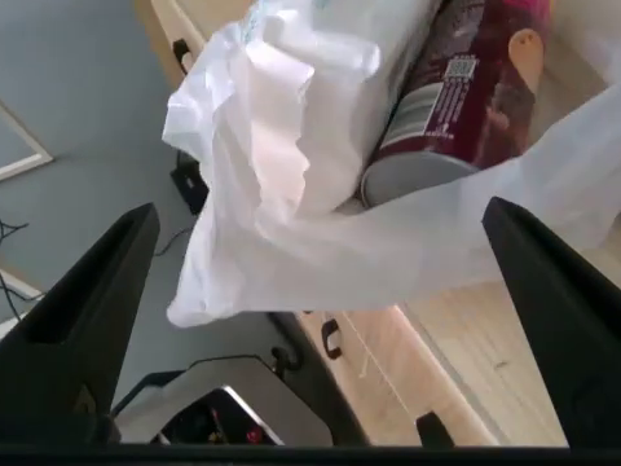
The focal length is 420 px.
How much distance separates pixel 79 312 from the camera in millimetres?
80

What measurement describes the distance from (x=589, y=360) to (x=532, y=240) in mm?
31

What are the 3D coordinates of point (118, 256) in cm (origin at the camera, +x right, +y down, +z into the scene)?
(-4.4, 0.5, 9.5)

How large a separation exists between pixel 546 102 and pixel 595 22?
2.11 inches

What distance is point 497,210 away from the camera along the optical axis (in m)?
0.115

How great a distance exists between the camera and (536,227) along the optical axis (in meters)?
0.105

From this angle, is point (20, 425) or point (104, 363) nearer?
point (20, 425)

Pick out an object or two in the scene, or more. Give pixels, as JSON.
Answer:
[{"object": "can", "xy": [465, 89]}, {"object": "bag", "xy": [256, 154]}, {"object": "tissue pack", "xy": [321, 38]}]

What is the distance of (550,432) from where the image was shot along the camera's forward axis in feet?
0.614

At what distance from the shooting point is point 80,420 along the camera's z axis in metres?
0.059

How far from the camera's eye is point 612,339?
77 millimetres

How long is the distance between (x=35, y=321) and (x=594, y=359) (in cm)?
10.1

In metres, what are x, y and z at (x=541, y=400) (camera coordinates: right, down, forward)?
(0.105, 0.076, 0.197)

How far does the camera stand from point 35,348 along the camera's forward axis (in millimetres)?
70

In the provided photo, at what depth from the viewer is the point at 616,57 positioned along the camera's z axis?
24.0 cm

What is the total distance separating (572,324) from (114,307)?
0.092 m
